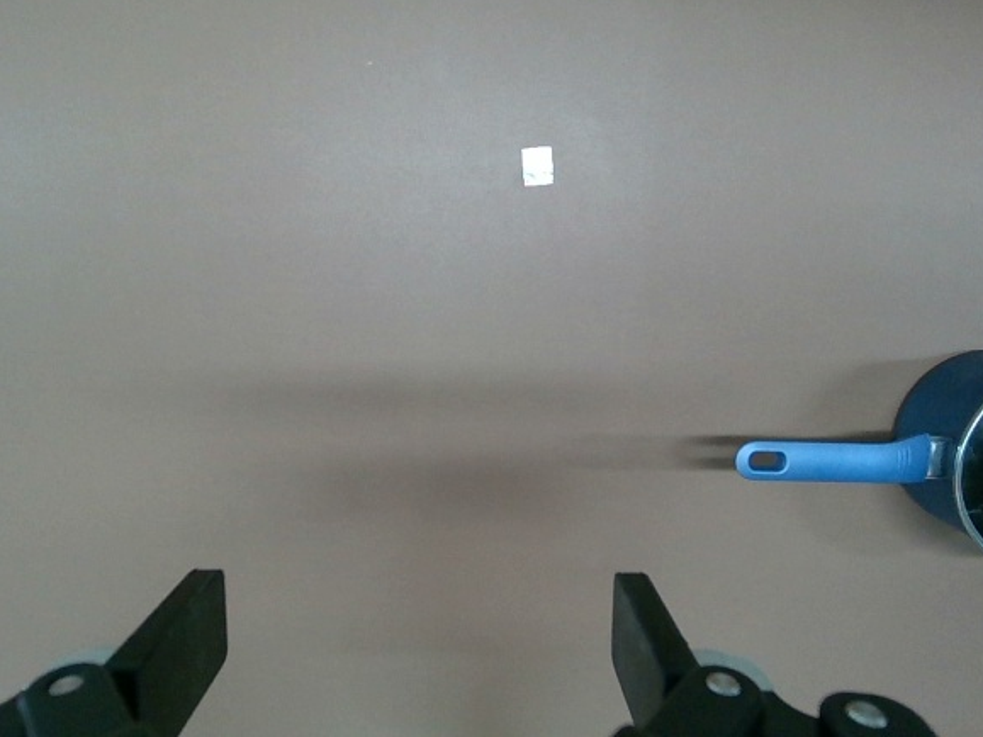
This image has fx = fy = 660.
L/R offset to the small white tag from the tips?

Probably 6.9 cm right.

Along the gripper's axis, how far is the small white tag ahead of the jaws?

39.2 cm in the pointing direction.

